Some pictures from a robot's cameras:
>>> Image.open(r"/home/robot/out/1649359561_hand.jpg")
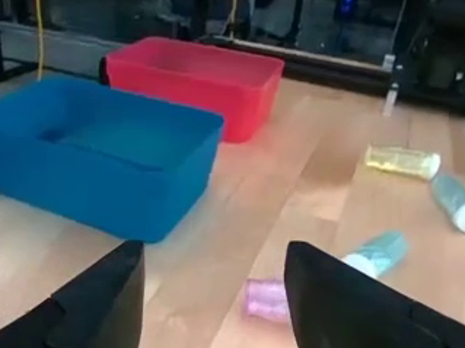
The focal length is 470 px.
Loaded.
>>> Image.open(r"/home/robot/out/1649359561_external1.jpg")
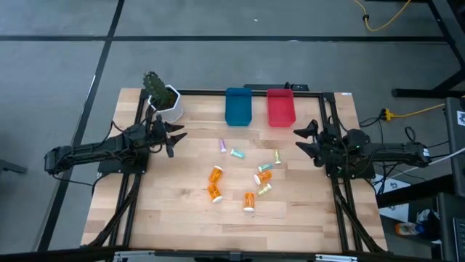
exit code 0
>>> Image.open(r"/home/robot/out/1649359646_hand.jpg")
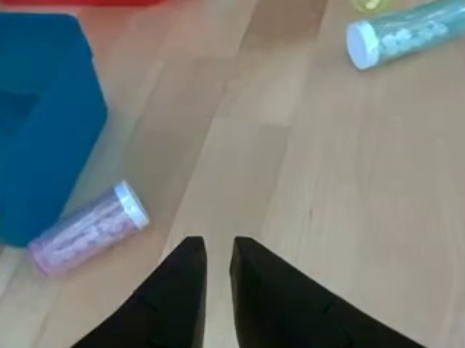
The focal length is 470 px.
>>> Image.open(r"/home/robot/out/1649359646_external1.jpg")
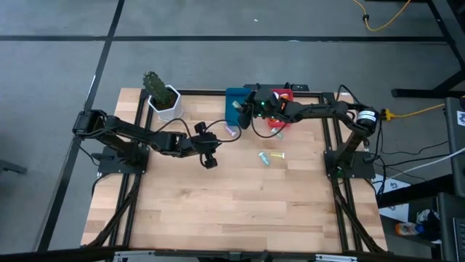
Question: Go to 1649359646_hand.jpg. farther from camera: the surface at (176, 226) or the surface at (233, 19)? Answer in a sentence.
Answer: Of the surface at (176, 226) and the surface at (233, 19), the more distant from the viewpoint is the surface at (233, 19).

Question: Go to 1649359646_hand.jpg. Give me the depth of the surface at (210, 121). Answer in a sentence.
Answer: The range from the camera to the surface at (210, 121) is 28.9 cm.

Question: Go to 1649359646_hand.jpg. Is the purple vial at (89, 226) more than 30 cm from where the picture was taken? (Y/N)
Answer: N

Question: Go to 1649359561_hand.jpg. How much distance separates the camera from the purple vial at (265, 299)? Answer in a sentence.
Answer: Looking through the camera, the purple vial at (265, 299) is about 29.6 cm away.

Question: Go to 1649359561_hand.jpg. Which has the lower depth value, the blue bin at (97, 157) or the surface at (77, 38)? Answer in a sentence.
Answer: Depth-wise, of the blue bin at (97, 157) and the surface at (77, 38), the nearer is the blue bin at (97, 157).

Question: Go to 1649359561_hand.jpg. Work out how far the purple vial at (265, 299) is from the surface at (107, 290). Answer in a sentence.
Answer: Measured point to point, the purple vial at (265, 299) and the surface at (107, 290) are 23.1 cm apart.

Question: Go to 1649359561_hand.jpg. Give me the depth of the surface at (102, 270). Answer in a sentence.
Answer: Looking through the camera, the surface at (102, 270) is about 8.4 cm away.

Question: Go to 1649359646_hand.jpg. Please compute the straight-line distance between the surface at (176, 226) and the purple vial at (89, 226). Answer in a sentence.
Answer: Measured in 3D, the distance from the surface at (176, 226) to the purple vial at (89, 226) is 4.7 cm.

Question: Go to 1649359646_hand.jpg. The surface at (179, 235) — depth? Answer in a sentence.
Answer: From the lens, the surface at (179, 235) is about 25.0 cm away.

